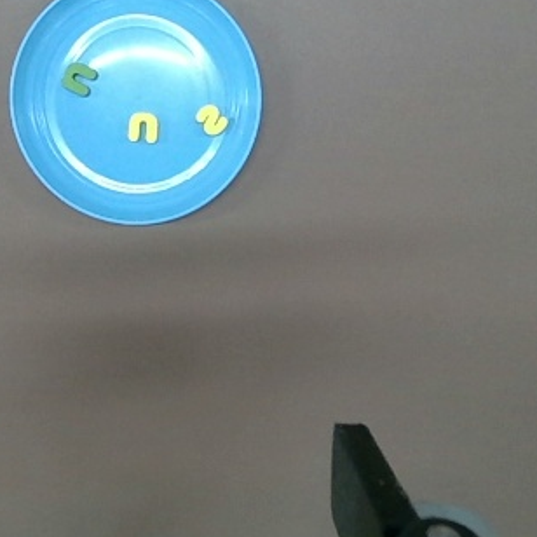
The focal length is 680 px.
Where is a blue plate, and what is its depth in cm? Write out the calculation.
Location: (140, 20)
Endpoints: (9, 99), (262, 99)
Size in the image = 262 - 9 = 253 px
Real size ≈ 19.9 cm
Depth = focal length × real size / size in the image = 680 × 19.9 / 253 = 53.5 cm
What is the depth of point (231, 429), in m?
0.586
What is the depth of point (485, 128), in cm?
55.2
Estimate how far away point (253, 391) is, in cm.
58.1
